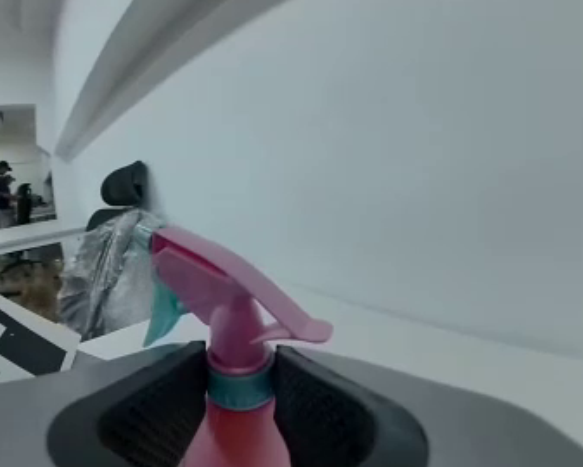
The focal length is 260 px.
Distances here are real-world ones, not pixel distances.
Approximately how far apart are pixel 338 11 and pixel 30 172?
6.220 metres

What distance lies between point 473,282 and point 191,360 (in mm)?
379

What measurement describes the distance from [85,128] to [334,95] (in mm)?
1904

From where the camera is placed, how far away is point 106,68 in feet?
2.417

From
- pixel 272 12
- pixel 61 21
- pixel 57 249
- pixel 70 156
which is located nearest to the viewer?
pixel 272 12

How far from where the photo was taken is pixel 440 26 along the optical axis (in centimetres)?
27.4

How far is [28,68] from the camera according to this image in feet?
5.711

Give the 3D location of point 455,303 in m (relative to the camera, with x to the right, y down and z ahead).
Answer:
(0.239, 0.101, 0.355)

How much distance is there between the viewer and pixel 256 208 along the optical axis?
55.6cm

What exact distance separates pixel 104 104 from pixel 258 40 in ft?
3.838

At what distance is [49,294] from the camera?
1.955 m

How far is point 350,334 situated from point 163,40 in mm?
924

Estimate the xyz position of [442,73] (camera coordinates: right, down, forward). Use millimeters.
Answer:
(204, -203, 294)

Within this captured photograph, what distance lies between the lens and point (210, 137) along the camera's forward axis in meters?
0.601

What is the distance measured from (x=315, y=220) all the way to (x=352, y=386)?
15.87 inches

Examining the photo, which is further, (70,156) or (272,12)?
(70,156)

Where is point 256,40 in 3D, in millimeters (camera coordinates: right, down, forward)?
(-57, -389, 448)

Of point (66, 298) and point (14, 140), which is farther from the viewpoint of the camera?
point (14, 140)

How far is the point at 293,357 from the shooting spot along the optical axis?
0.313 feet

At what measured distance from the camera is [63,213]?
7.641ft

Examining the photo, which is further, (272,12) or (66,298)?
(66,298)

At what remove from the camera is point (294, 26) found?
39.4cm

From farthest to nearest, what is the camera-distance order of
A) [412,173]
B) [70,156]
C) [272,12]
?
[70,156]
[272,12]
[412,173]
